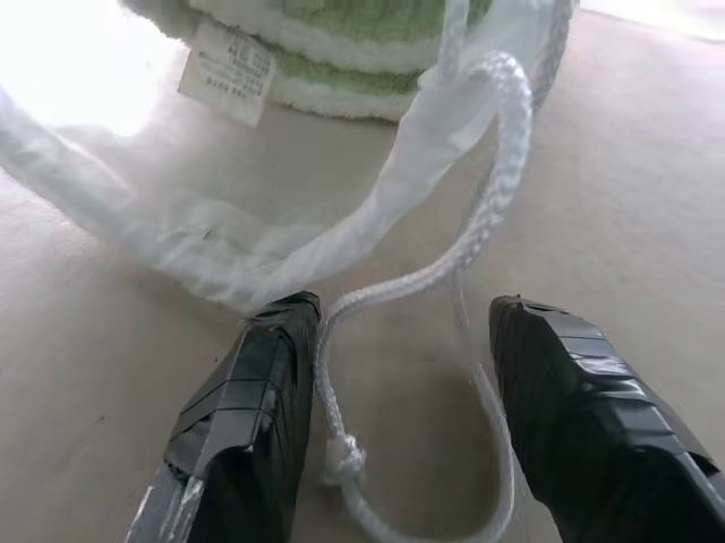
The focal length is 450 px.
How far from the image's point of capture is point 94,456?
0.083 meters

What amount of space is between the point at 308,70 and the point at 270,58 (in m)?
0.012

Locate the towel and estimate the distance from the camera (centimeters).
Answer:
(341,46), 12.0 centimeters

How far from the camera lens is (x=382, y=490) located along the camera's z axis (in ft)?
0.267

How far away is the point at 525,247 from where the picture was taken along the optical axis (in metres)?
0.124

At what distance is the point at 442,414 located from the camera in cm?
9.3

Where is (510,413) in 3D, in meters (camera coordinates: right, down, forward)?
(0.028, 0.026, 0.080)

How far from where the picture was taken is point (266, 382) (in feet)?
0.212

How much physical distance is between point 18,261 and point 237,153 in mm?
62

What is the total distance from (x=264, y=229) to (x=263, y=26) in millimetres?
58

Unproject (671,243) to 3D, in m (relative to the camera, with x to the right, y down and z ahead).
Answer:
(0.093, -0.008, 0.131)

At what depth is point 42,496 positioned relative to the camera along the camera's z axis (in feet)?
0.255

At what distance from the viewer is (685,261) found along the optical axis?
127mm

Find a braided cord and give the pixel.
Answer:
(499, 182)

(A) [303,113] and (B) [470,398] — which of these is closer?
(B) [470,398]

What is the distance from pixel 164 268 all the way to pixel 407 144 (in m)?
0.053

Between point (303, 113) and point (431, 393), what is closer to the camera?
point (431, 393)

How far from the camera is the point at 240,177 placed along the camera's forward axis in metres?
0.126
